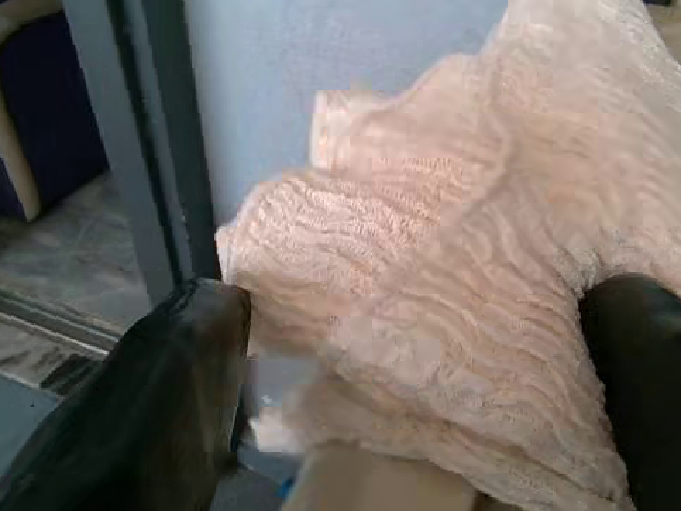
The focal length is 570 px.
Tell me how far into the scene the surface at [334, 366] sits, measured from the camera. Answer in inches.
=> 3.6
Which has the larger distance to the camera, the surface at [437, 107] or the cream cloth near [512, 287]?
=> surface at [437, 107]
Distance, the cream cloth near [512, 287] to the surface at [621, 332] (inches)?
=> 0.7
